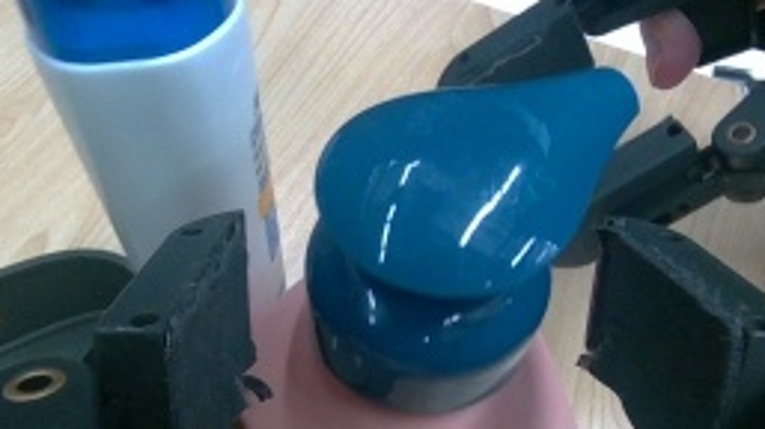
how wide the blue teardrop cap seen at column 456, row 174 is, in cm? Format: JSON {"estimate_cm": 3.8}
